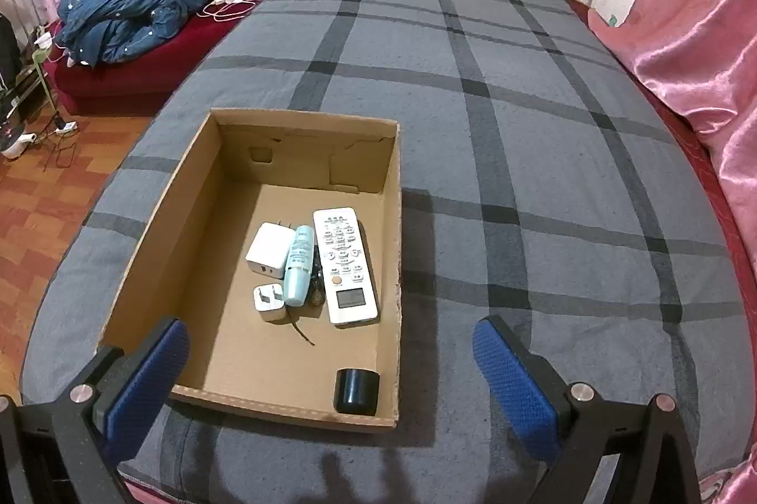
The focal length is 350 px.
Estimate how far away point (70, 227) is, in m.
1.145
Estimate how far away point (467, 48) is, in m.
0.709
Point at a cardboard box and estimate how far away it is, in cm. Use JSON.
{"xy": [250, 167], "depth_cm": 43.5}
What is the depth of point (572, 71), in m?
0.661
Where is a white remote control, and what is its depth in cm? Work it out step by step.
Position in the image: (341, 249)
Opposite edges: (323, 269), (366, 261)
Apparent span = sqrt((366 - 323)^2 + (269 - 261)^2) = 44 px
Real span: about 4.6 cm
Depth = focal length * real span / apparent span = 350 * 4.6 / 44 = 36.6 cm
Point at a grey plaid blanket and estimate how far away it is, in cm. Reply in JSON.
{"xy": [553, 205], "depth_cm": 42.6}
